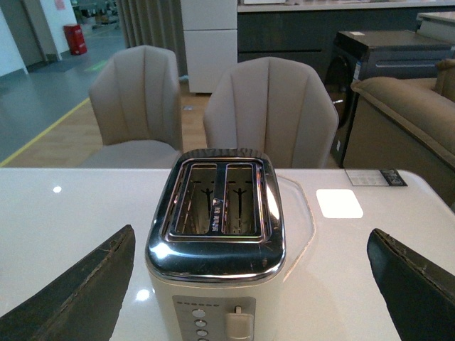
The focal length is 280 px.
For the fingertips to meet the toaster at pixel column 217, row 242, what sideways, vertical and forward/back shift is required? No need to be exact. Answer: left 2 cm, down 14 cm, forward 14 cm
